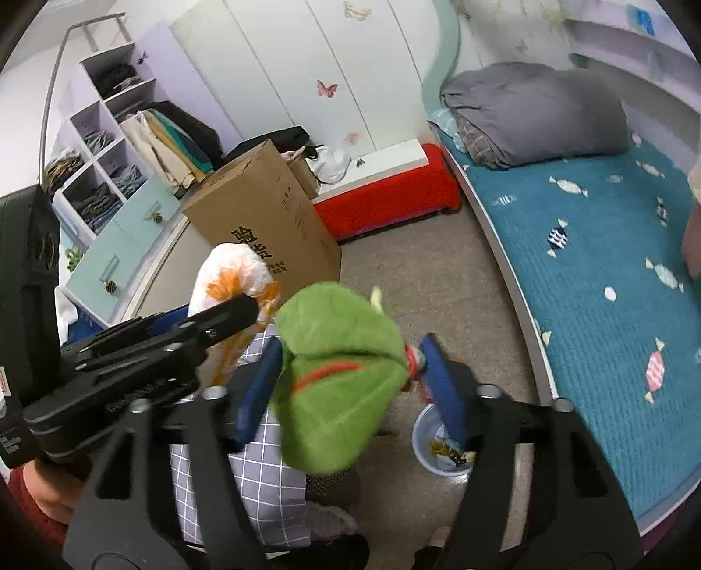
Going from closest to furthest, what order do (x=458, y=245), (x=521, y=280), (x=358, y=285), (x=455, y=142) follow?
(x=521, y=280) < (x=455, y=142) < (x=458, y=245) < (x=358, y=285)

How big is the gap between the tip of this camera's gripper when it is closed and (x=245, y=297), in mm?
65

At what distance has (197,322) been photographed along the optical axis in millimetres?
114

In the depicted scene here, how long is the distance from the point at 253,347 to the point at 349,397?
1.473 ft

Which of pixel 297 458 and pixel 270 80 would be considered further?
pixel 270 80

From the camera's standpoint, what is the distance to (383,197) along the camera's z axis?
56.36 inches

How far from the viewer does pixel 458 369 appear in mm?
89

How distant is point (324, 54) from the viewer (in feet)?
3.720

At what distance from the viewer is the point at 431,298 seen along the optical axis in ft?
3.997

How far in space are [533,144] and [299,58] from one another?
1.266m

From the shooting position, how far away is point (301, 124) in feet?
4.796

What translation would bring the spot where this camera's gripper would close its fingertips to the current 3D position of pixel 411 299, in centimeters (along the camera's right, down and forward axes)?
(27.9, 10.2, 113.8)

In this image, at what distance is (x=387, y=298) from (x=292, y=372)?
1.245 m

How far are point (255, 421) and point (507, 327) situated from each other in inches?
44.26

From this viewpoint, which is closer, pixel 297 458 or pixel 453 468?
pixel 297 458

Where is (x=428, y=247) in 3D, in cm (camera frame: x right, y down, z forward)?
(41.1, -12.3, 142.8)

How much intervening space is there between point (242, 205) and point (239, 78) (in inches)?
35.14

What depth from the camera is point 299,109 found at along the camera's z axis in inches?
54.56

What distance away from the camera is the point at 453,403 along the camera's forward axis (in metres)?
0.074

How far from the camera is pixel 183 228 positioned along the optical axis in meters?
1.106

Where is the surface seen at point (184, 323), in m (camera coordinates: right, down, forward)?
(-0.078, 0.024, 0.105)

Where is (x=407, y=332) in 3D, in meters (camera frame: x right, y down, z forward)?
(0.241, 0.274, 1.162)

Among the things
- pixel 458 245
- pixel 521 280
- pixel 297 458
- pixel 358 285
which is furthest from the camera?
pixel 358 285

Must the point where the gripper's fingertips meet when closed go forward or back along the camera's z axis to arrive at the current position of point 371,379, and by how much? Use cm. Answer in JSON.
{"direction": "back", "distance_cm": 3.2}

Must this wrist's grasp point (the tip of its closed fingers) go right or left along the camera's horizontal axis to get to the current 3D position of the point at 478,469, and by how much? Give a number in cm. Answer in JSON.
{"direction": "right", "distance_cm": 2.8}

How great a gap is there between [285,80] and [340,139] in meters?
0.515

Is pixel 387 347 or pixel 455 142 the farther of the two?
pixel 455 142
